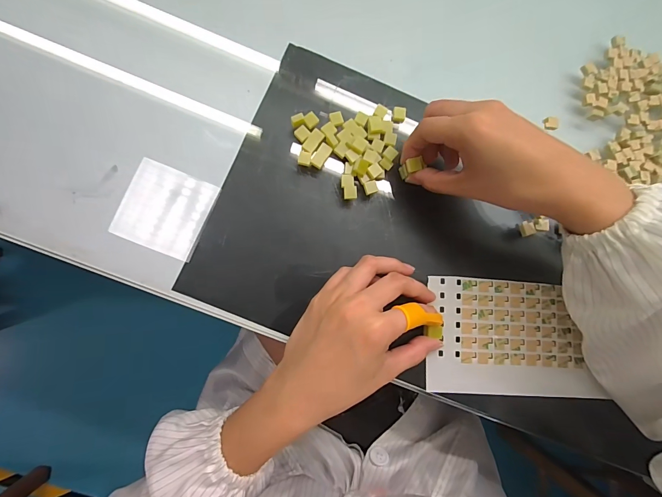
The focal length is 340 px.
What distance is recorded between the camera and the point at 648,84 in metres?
0.323

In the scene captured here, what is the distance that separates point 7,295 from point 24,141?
2.980 feet

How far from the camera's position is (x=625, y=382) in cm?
25.4

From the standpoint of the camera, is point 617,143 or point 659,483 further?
point 617,143

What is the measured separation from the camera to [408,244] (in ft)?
1.049

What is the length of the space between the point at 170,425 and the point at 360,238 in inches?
8.77

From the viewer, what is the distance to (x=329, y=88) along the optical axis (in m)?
0.963

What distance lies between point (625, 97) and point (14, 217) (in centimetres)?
195.1

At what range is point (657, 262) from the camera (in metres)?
0.193

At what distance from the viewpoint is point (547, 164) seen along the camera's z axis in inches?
8.29

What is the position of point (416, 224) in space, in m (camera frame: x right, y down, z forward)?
(0.083, -0.024, 0.324)

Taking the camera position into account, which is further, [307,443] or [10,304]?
[10,304]

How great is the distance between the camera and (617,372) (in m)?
0.253

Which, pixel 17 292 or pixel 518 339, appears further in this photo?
pixel 17 292

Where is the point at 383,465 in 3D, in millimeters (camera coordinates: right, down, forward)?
(53, 219, 339)

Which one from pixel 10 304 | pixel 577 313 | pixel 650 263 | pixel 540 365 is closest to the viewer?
pixel 650 263

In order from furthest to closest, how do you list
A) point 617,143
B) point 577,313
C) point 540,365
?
point 617,143
point 540,365
point 577,313

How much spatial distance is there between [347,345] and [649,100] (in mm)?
374

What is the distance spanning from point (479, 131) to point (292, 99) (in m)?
0.865

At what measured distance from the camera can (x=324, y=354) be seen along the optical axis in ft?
0.755

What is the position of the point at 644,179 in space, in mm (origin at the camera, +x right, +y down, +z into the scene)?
(291, -64, 311)

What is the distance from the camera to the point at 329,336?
0.230 metres

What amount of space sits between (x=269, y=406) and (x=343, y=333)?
78 mm
